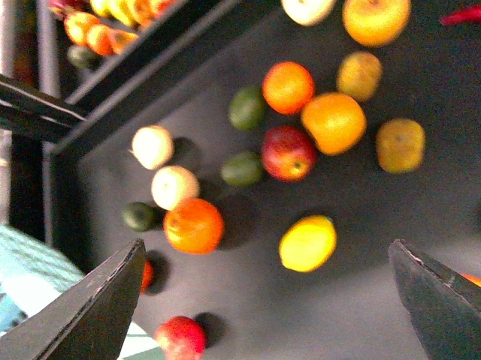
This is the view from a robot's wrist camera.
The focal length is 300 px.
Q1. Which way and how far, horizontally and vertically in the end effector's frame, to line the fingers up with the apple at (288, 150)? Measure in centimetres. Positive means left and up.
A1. [-5.8, -10.2]

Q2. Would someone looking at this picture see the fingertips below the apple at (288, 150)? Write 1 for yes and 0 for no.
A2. 1

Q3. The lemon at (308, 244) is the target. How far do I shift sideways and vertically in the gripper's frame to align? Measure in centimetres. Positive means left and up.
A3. [-8.0, -19.5]

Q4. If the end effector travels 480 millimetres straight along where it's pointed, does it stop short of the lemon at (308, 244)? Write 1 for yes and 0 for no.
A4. 0

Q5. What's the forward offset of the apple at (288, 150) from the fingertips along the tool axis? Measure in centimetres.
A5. 31.6

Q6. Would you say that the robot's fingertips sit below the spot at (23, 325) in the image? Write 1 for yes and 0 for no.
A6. 0

